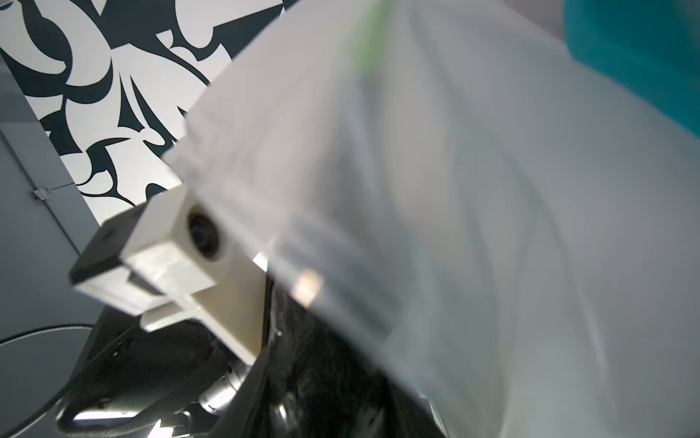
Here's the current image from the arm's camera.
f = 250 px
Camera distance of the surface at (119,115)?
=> Approx. 0.577 m
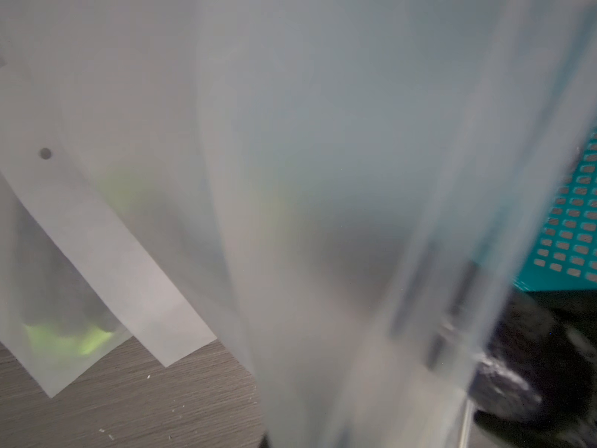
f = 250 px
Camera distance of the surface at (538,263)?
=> Approx. 0.257 m
